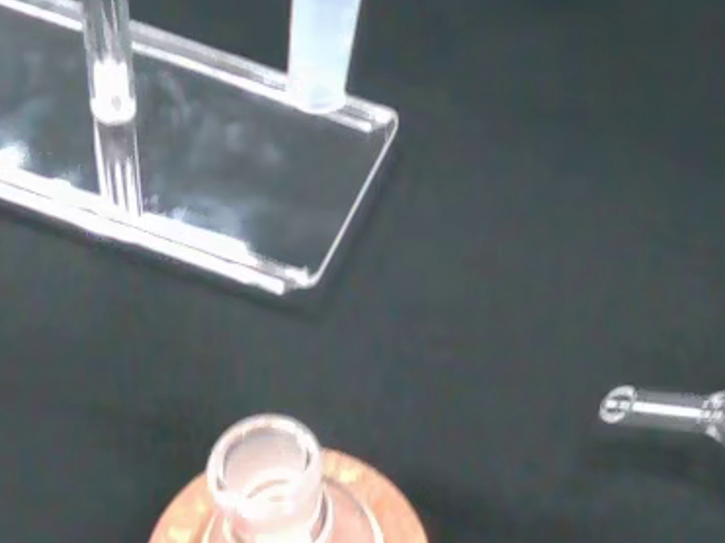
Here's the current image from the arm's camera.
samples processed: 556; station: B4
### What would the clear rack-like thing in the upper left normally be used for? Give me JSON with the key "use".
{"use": "holding tubes or similar items upright"}

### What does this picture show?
Clear glass and plastic items, including a clear stand at the upper left and a round glass opening over an orange-pink area at the bottom, sit on a dark surface.

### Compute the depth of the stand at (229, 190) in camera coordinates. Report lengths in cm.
45.1 cm

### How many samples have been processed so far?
556 samples

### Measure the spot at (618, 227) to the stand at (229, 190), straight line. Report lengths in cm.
15.0 cm

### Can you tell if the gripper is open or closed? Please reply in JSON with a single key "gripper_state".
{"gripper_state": "not visible"}

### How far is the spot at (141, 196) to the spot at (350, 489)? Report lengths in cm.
16.1 cm

